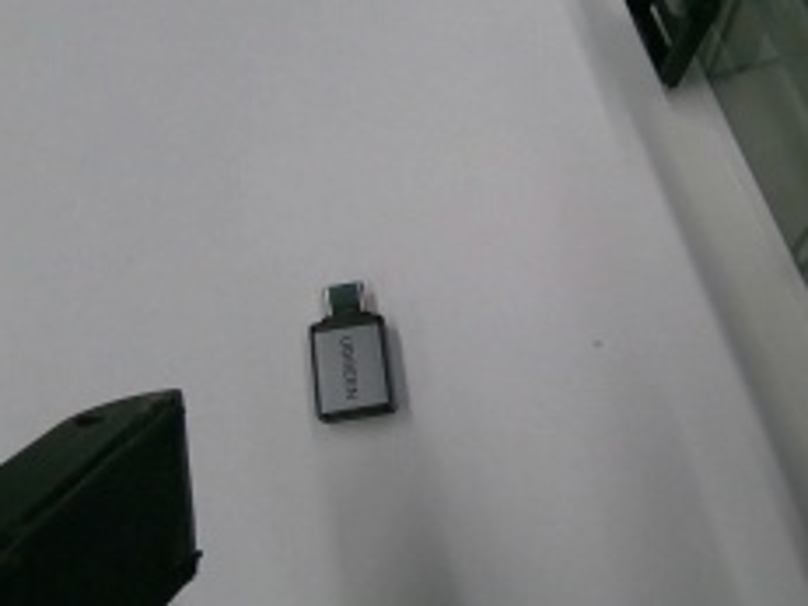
(1) Tell me how wide the small grey USB adapter is. (in cm)
Solution: 1.4
